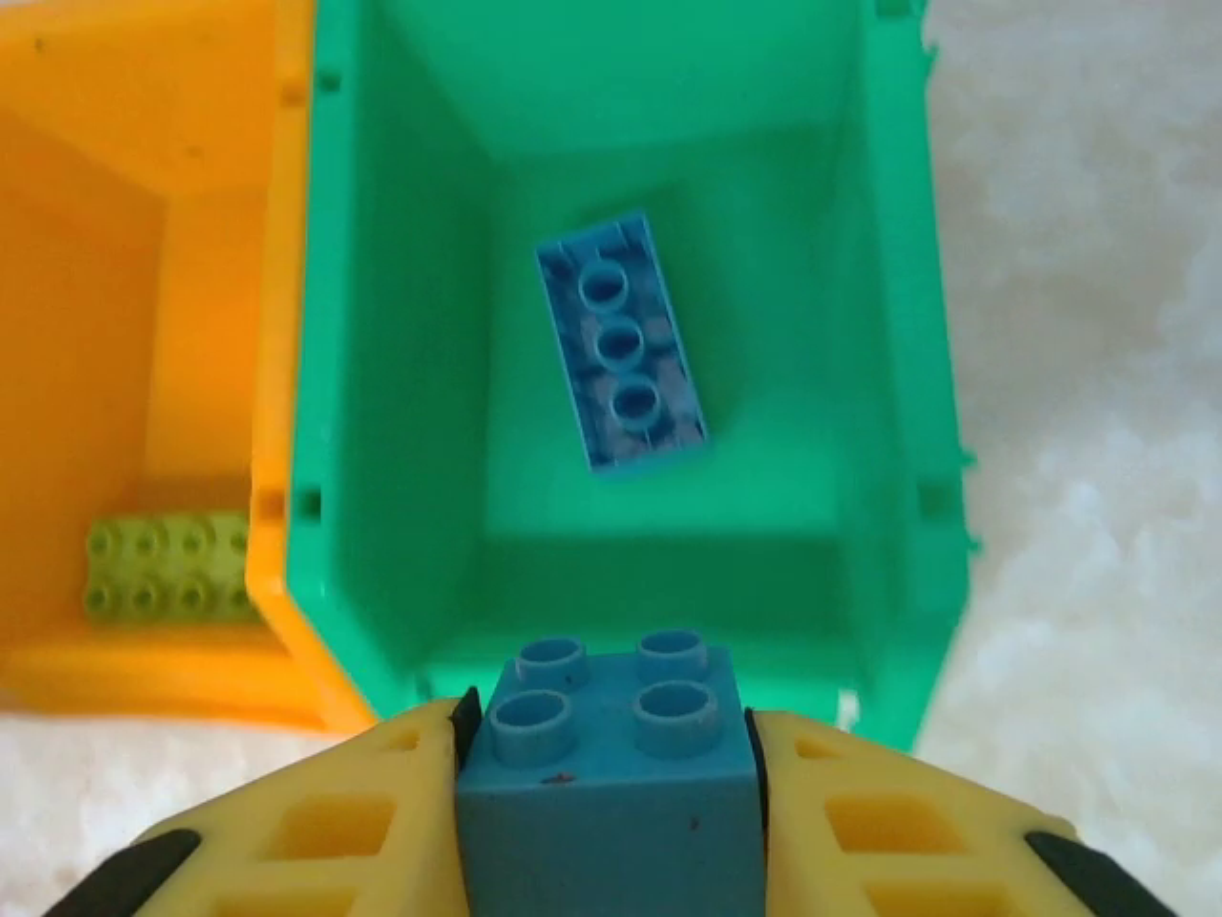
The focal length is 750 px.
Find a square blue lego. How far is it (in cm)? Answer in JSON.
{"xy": [608, 784], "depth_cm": 6.8}
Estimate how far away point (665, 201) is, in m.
0.215
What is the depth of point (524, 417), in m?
0.216
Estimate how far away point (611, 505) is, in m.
0.209
